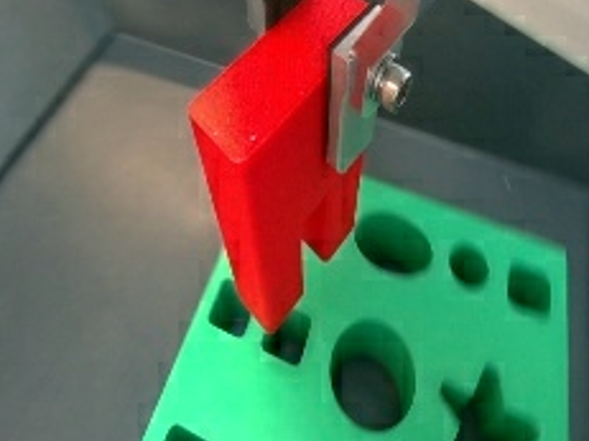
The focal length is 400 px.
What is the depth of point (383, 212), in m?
0.30
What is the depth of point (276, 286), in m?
0.16
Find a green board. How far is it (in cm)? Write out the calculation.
Position in the image: (460, 312)
Edge pixels: (182, 351), (567, 351)
Span in the image = 567 - 182 = 385 px
Physical span: about 24.3 cm
Distance = focal length * physical span / span in the image = 400 * 24.3 / 385 = 25.2 cm
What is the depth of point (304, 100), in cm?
11.5
